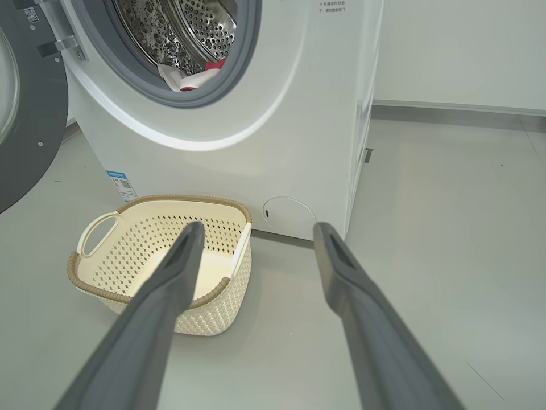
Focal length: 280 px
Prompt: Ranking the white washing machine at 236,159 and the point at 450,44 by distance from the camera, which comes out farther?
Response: The point at 450,44

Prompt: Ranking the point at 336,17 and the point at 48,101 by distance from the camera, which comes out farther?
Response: The point at 48,101

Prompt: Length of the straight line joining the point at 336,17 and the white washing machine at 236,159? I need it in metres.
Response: 0.258 m

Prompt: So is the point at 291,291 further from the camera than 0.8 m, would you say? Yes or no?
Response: No

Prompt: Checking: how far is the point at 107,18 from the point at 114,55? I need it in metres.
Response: 0.058 m

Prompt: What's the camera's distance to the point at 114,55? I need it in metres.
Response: 0.481 m

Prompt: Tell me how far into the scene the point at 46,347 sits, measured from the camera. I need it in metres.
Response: 0.472 m

